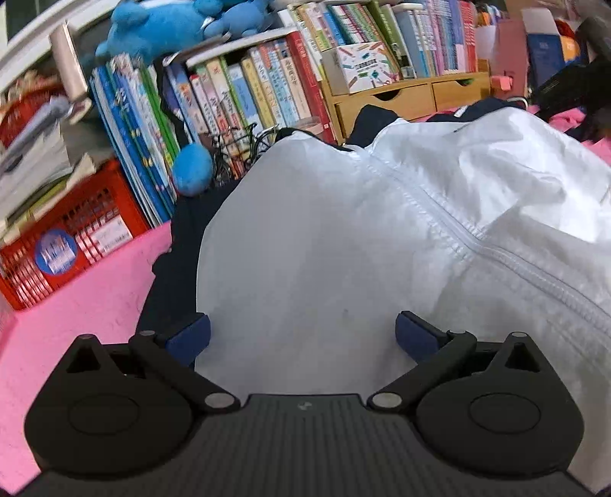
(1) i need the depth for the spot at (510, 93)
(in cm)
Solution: I'd say 46.2 cm.
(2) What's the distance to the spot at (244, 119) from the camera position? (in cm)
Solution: Depth: 44.6 cm.
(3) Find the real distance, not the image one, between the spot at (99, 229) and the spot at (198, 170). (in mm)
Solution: roughly 188 mm
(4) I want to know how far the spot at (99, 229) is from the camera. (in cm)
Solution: Estimated at 36.8 cm.
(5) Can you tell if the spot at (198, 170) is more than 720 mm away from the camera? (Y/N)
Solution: N
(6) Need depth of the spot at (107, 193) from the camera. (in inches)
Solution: Around 13.9 in.
